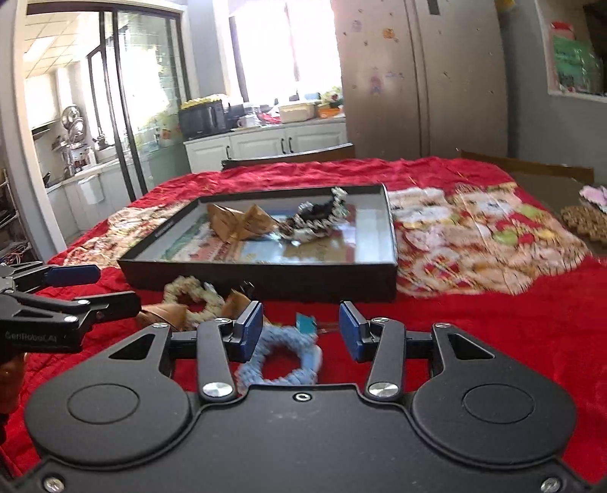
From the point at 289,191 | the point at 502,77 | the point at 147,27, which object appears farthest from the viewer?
the point at 147,27

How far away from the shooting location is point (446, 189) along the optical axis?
1.475 ft

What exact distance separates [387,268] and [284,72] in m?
2.379

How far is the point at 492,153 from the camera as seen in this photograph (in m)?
1.221

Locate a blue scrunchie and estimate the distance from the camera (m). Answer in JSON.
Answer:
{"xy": [283, 360], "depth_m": 0.196}

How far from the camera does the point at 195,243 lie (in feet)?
1.272

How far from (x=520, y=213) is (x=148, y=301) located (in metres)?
0.526

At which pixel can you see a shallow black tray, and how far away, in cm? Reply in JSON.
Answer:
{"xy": [266, 281], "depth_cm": 25.6}

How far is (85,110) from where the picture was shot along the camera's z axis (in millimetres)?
2797

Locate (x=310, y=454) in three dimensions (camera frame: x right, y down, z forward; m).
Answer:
(0.001, 0.037, 0.038)

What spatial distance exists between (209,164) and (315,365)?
2.241 m

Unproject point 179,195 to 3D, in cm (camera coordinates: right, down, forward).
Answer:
(-30.3, -10.9, 65.1)

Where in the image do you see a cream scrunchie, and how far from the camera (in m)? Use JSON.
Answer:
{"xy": [190, 294], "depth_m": 0.267}

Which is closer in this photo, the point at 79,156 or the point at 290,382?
the point at 290,382

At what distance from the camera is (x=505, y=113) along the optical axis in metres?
1.099

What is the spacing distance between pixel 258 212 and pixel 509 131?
5.182 ft

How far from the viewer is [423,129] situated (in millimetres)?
1297

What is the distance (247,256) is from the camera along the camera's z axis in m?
0.340

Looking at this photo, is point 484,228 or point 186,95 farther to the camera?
point 186,95

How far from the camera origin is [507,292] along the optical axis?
8.50 inches

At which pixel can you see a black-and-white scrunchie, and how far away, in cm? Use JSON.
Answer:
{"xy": [317, 220], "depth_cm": 34.5}
